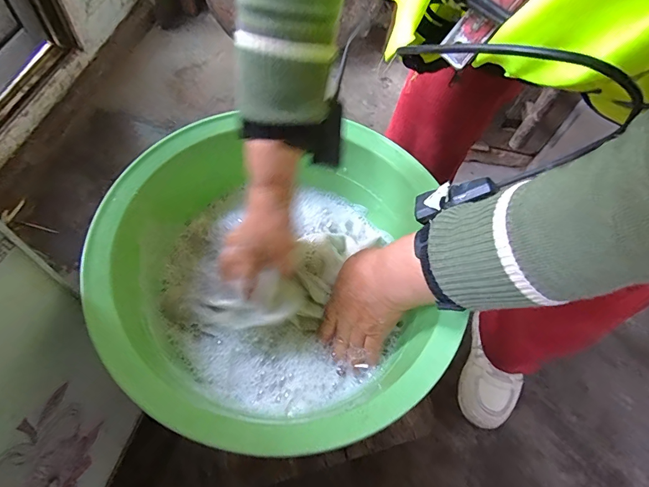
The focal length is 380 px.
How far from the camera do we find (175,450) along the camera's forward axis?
65.9cm

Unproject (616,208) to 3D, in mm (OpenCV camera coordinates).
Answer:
(143, -17, 189)

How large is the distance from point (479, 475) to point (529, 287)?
59.0 cm

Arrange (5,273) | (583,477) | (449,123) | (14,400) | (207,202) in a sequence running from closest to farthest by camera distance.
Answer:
1. (5,273)
2. (14,400)
3. (207,202)
4. (449,123)
5. (583,477)

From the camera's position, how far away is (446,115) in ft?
2.069

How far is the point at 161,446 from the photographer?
0.660 meters

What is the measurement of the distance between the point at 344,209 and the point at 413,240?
0.219m

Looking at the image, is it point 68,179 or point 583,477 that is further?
point 68,179

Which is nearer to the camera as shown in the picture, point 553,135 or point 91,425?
point 91,425

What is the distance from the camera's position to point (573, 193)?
21.0cm

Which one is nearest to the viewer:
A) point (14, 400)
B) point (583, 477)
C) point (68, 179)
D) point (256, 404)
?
point (14, 400)

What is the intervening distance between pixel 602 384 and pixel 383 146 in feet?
2.373

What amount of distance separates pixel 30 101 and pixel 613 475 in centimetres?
147.9

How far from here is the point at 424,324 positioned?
387 millimetres

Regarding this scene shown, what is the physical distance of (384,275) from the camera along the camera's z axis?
0.344 m

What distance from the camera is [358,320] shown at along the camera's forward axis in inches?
15.83

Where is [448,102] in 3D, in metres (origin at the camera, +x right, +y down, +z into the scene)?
(0.200, -0.228, 0.617)

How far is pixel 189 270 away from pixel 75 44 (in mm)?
938

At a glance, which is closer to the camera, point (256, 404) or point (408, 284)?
point (408, 284)

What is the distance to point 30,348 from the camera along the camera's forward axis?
31.1 centimetres

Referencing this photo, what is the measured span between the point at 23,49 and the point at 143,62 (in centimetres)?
30.3

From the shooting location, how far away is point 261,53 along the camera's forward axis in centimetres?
29.7

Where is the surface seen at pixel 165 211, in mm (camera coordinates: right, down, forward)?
(-183, -37, 439)
